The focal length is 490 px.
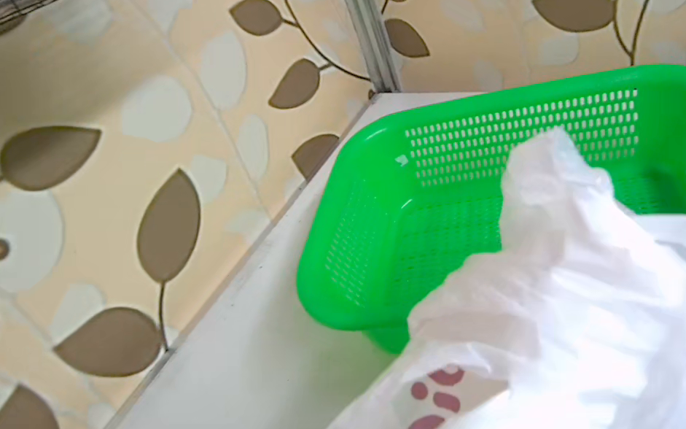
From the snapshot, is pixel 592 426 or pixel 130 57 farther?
pixel 130 57

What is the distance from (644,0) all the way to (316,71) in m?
0.45

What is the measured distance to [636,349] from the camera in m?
0.10

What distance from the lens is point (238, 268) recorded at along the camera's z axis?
0.64m

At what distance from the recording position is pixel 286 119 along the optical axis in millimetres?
692

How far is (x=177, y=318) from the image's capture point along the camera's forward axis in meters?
0.58

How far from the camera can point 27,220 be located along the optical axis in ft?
1.54

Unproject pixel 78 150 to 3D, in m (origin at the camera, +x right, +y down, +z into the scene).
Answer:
(-0.236, -0.056, 0.494)

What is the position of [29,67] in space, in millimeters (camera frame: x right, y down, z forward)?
(-257, -117, 458)

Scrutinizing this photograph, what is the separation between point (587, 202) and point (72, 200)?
1.605ft

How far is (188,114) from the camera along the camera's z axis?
57.5 centimetres

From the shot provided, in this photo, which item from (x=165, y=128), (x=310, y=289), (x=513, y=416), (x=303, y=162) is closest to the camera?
(x=513, y=416)

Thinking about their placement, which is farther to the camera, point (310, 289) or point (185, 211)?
point (185, 211)

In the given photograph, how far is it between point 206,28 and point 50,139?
201 millimetres

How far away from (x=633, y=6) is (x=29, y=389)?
0.76 m

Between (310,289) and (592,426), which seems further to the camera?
(310,289)

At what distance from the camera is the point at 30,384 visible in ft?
1.59

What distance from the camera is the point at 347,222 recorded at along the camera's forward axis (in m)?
0.48

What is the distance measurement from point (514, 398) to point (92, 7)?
0.52 metres

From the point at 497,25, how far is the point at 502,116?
26.1 cm

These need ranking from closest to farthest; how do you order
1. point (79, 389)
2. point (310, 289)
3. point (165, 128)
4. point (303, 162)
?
point (310, 289), point (79, 389), point (165, 128), point (303, 162)

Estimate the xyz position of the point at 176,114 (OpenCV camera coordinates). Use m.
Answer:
(-0.174, -0.102, 0.564)

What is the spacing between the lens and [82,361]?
1.688 feet
